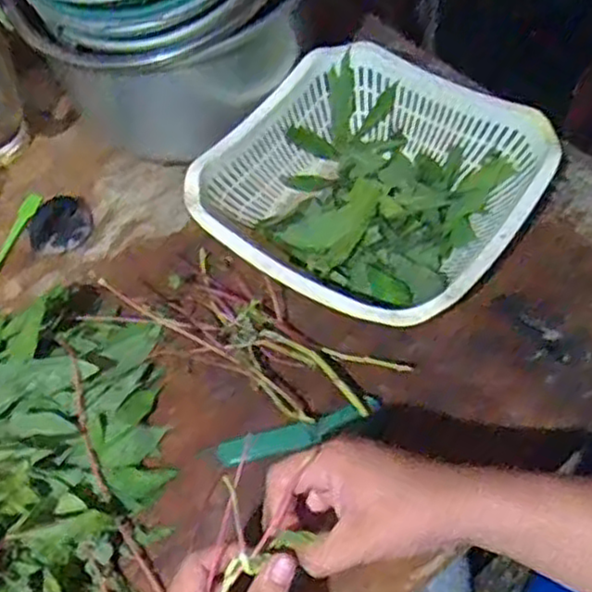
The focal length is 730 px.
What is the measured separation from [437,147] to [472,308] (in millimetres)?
184

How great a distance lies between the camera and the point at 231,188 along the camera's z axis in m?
0.73

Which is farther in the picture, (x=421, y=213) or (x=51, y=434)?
(x=421, y=213)

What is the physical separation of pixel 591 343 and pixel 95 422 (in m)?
0.44

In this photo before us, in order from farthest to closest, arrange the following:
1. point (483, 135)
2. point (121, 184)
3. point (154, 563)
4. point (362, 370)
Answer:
point (121, 184)
point (483, 135)
point (362, 370)
point (154, 563)

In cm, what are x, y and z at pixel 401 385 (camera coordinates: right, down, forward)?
(9.3, 8.0, 64.2)

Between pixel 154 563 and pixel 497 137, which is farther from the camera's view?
pixel 497 137

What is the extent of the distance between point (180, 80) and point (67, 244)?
208mm

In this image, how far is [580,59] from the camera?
39.60 inches

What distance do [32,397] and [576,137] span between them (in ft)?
3.01

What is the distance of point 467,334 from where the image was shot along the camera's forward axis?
67.2 cm

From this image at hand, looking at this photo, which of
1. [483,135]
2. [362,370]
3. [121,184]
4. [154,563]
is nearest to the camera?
[154,563]

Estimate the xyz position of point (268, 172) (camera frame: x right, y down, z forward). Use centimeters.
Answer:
(-2.9, -12.9, 76.0)

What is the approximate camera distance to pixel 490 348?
664 mm

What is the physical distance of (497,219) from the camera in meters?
0.69

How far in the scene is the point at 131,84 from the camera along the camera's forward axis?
28.29 inches

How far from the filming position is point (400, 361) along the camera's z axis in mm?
651

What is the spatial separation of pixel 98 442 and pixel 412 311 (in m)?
0.28

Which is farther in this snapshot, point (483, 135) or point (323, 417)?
point (483, 135)

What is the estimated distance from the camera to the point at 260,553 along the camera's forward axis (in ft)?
1.50

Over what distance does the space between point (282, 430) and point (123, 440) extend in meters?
0.13

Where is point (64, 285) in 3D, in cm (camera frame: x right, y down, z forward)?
(-23.6, -1.0, 73.6)

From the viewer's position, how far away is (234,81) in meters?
0.71
